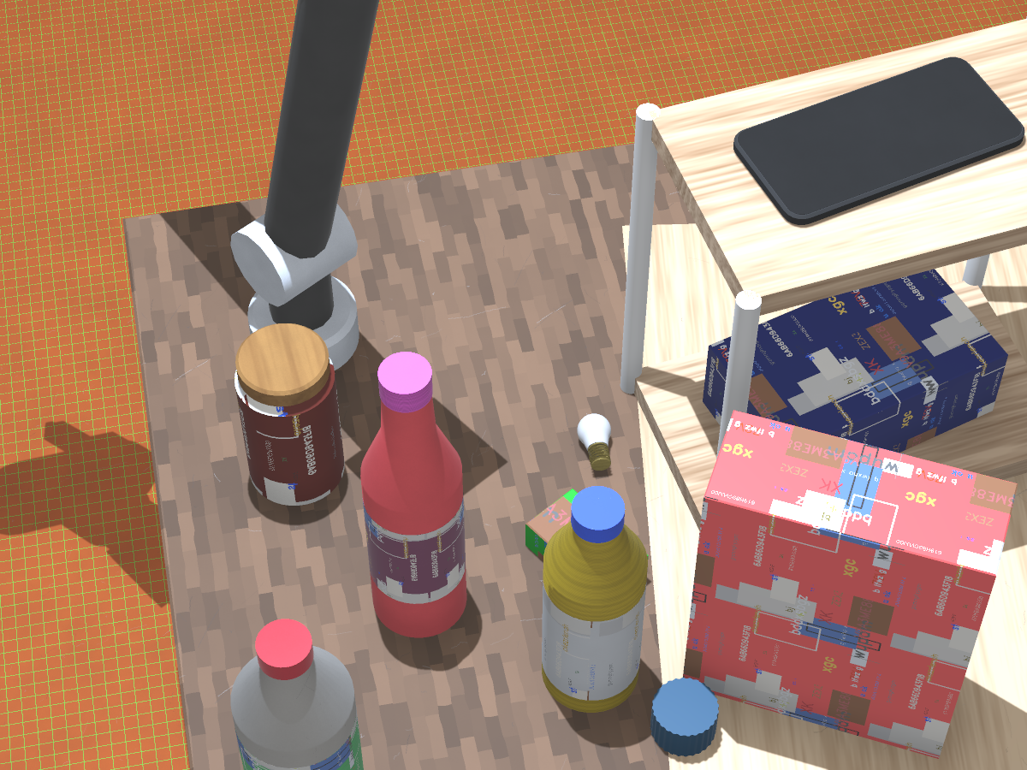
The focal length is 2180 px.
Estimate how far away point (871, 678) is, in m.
1.271
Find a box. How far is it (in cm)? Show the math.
Location: (842, 581)
Opposite edges: (697, 548), (980, 622)
Size in the image = sqrt((980 - 697)**2 + (622 - 548)**2) = 293 px
Real size ~ 16.0 cm
Depth = focal length * real size / size in the image = 2180 * 16.0 / 293 = 119.0 cm
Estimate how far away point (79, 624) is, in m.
2.171
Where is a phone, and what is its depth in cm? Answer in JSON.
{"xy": [877, 140], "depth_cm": 125.9}
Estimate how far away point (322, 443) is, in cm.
138.6
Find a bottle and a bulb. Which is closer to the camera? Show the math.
Bottle: at (294, 705), depth ~ 116.5 cm
Bulb: at (596, 440), depth ~ 144.2 cm
Compare the depths: 116.5 < 144.2
Answer: bottle
